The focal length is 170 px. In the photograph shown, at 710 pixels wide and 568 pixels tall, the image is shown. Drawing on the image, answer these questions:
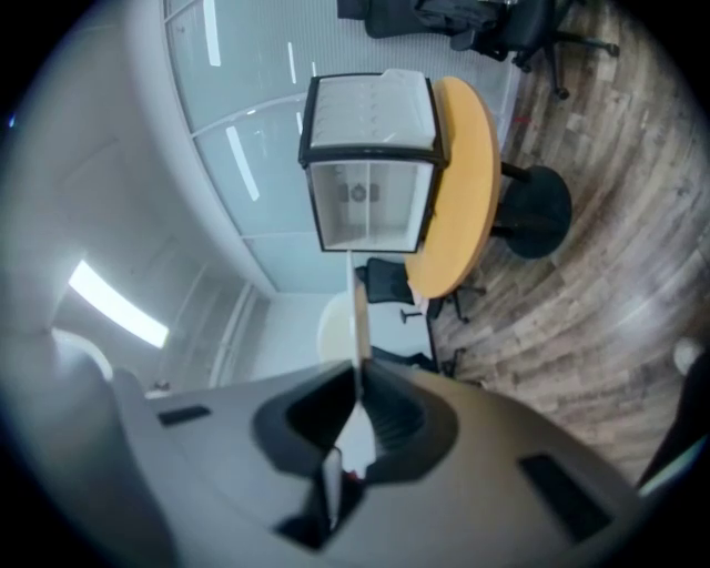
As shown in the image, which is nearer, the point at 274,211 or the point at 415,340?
the point at 274,211

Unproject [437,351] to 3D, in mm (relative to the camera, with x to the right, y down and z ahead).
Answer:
(1011, 902, 1922)

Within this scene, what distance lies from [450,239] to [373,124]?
416mm

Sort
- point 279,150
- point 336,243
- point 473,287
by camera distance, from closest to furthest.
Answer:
point 336,243 → point 279,150 → point 473,287

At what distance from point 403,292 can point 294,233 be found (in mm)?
1209

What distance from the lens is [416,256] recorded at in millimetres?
800

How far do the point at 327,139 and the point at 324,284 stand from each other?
73.91 inches

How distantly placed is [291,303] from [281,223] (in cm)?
136.8

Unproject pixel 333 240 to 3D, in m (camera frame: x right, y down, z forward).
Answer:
(-0.114, -0.184, 0.750)

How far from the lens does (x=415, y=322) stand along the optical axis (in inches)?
87.36

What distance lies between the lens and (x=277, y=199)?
1211 mm

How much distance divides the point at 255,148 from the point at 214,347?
2551 millimetres

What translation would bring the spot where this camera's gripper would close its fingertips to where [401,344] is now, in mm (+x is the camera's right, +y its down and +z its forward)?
(564, 782, 1955)

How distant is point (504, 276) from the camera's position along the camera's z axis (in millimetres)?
941

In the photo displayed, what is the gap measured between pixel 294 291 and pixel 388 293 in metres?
1.41

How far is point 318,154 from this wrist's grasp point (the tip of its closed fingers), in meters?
0.52

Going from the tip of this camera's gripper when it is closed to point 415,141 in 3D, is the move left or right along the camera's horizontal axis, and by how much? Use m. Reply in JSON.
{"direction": "right", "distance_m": 0.170}

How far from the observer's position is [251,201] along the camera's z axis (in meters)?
1.22

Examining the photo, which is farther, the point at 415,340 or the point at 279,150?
the point at 415,340

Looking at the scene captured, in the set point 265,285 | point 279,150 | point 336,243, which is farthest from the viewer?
point 265,285

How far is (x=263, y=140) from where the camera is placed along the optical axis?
2.747ft

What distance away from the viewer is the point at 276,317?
2.30 meters

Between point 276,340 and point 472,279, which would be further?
point 276,340

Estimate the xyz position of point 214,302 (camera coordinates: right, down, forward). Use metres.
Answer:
(-2.172, 0.333, 2.070)

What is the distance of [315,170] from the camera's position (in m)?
0.49

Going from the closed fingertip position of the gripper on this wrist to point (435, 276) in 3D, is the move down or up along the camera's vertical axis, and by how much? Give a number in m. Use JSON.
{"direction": "up", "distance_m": 0.066}

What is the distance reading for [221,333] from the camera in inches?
80.82
